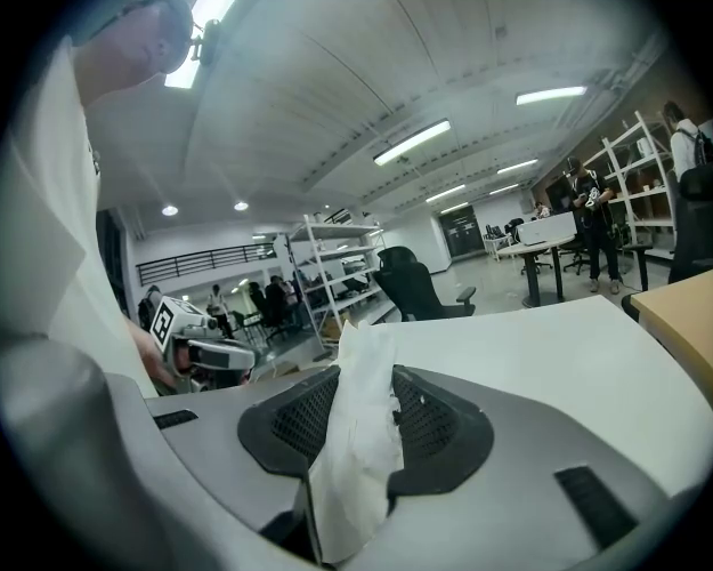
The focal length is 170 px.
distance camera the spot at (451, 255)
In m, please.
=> 4.92
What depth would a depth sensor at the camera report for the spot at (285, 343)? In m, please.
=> 2.74
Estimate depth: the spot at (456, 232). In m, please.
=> 4.63
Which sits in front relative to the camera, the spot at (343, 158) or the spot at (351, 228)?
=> spot at (343, 158)
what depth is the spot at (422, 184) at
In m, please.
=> 4.14
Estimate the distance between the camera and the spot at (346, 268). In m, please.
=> 3.29
